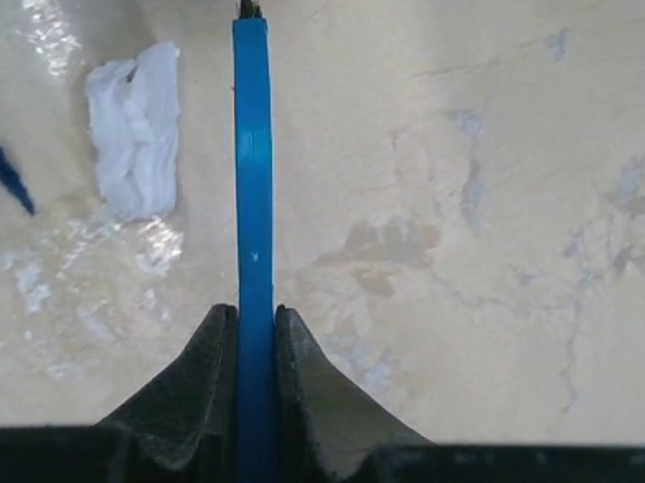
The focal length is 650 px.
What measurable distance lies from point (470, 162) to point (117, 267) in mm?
193

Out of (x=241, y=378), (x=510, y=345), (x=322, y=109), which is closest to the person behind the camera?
(x=241, y=378)

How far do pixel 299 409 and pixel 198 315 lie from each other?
8.71 inches

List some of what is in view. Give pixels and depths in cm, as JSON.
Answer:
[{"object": "white paper scrap", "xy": [137, 129], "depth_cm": 26.5}]

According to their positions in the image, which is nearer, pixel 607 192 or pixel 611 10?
pixel 611 10

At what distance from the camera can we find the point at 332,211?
1.057 ft

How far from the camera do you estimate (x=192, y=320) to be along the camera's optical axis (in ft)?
0.985

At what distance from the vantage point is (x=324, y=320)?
0.336 m

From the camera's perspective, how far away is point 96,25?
0.248 m

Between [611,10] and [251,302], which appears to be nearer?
[251,302]

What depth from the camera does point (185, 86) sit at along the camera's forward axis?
27.1cm

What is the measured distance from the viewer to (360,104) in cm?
31.4

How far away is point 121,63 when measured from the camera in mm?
256

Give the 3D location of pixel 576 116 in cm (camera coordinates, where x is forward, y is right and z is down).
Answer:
(38.5, 14.5, -7.2)

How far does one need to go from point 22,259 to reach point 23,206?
0.022m

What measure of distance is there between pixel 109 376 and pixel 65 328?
3.2 cm

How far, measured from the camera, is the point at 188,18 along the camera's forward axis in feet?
0.868

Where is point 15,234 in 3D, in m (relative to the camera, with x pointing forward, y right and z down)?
(0.252, -0.124, -0.003)
